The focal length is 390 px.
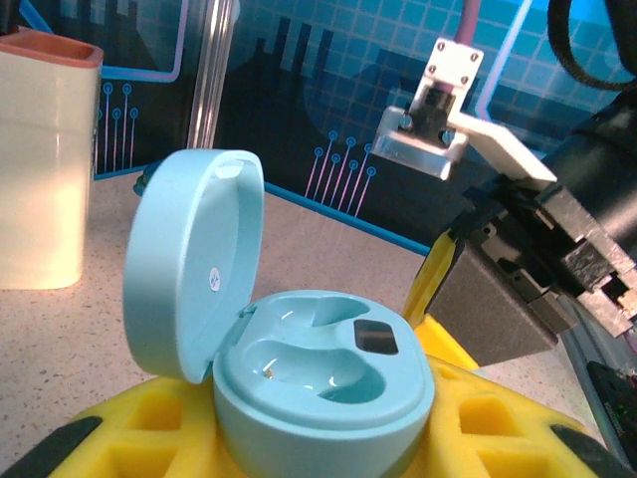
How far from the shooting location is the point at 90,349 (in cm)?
30.4

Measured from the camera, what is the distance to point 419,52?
2.114 ft

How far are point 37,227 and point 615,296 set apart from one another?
1.278 feet

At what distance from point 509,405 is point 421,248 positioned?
0.683 metres

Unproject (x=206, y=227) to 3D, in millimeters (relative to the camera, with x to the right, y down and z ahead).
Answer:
(-22, -2, 75)

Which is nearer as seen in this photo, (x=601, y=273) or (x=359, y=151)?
(x=601, y=273)

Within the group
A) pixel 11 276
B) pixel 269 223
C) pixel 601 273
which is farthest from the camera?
pixel 269 223

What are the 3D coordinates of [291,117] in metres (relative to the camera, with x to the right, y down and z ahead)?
(-0.053, -0.236, 0.754)

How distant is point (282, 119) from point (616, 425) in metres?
0.677

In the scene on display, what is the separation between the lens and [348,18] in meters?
0.664

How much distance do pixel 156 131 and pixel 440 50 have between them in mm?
671

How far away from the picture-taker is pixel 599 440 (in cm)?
37.5

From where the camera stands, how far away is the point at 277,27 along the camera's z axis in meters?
0.709

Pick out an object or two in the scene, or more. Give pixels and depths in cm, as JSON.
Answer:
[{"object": "open charging case", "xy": [323, 363], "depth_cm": 6.9}]

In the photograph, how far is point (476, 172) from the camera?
672mm

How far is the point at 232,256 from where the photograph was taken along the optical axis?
93 millimetres

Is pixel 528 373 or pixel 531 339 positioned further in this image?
pixel 528 373

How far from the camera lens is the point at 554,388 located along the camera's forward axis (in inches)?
16.84
